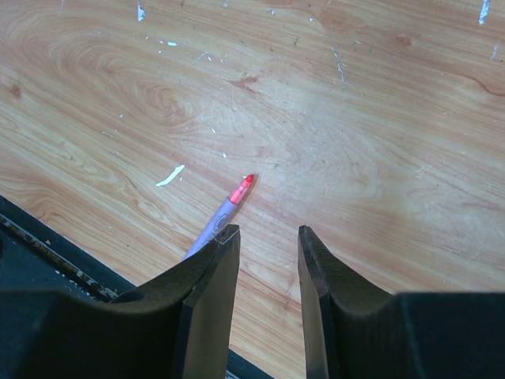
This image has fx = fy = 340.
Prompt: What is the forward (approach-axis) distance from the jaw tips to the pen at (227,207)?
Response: Approx. 7.4 centimetres.

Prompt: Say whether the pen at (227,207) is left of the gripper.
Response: Yes.

